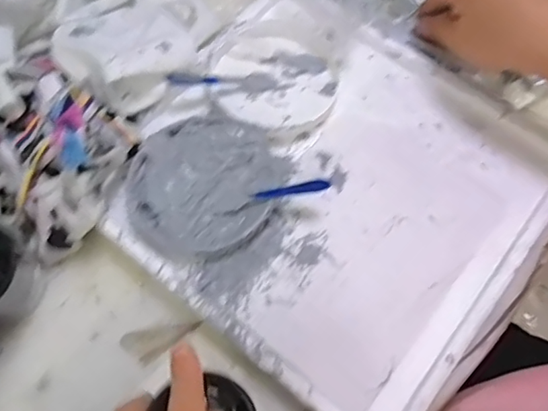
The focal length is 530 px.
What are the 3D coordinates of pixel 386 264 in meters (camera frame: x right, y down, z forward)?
(0.074, 0.039, 0.351)

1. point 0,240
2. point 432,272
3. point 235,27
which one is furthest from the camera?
point 235,27

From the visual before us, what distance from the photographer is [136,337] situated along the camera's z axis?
0.341 m

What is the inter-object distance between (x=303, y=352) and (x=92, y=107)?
8.60 inches

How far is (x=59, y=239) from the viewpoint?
1.146ft

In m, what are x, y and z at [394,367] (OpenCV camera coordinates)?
(0.073, 0.098, 0.325)

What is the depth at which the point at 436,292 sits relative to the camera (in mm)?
343

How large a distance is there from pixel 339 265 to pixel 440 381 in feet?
0.301

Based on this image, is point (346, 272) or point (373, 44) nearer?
point (346, 272)

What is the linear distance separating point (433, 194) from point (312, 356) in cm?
14.0

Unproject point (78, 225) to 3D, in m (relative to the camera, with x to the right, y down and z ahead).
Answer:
(-0.125, 0.013, 0.338)

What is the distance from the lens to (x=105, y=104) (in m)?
0.375

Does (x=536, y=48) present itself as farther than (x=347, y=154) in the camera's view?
No

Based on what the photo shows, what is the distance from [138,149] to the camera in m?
0.367

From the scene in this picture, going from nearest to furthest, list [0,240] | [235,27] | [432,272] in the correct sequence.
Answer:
[0,240] → [432,272] → [235,27]

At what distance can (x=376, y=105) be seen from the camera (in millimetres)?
403

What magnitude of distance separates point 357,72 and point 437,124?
0.073 m

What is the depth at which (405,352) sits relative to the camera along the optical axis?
1.076ft

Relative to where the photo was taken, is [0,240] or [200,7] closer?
[0,240]

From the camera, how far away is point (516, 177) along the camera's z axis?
379mm

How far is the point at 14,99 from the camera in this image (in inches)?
13.73

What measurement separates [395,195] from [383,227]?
0.084 feet

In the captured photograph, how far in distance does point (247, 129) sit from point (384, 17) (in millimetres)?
171
